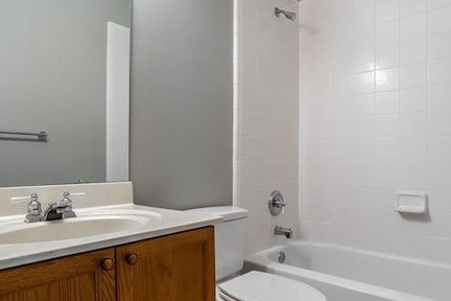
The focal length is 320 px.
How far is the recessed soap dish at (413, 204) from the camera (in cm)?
192.8
